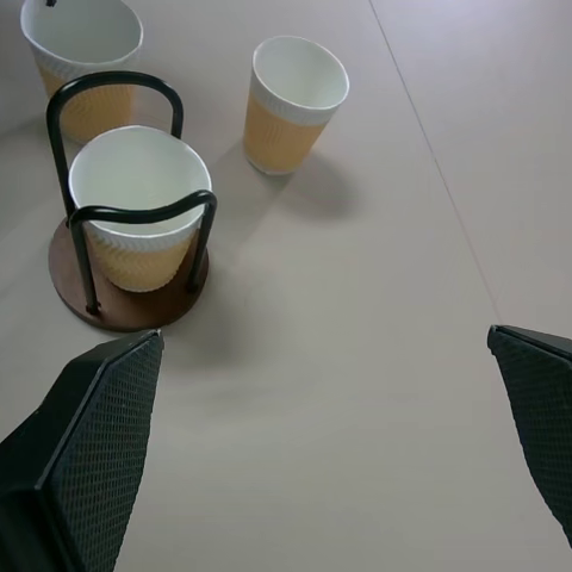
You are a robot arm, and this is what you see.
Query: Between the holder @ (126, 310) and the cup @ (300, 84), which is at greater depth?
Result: the cup
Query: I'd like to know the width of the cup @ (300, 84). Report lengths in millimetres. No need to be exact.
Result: 64 mm
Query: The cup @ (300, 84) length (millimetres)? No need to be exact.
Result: 99 mm
